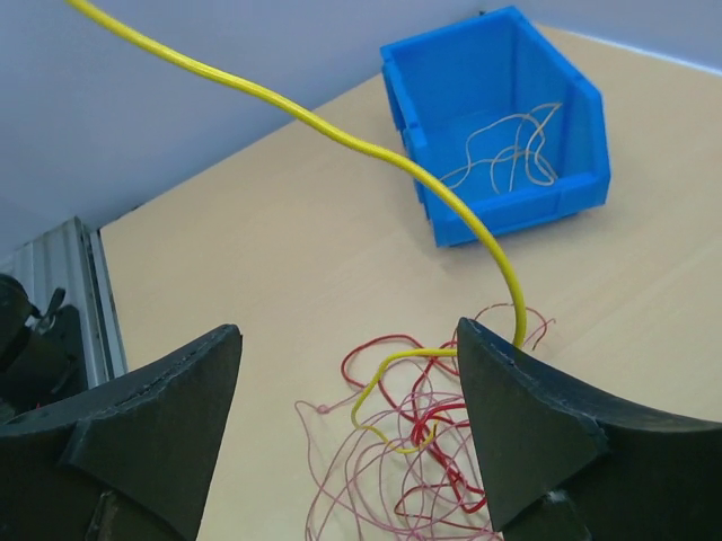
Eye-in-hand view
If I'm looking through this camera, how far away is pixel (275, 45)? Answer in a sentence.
In camera coordinates, pixel (275, 45) has a depth of 63.2 centimeters.
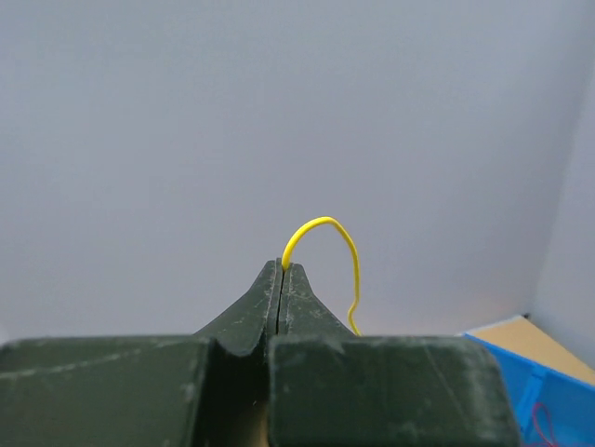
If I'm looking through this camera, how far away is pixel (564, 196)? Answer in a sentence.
In camera coordinates, pixel (564, 196) has a depth of 84.4 centimeters.
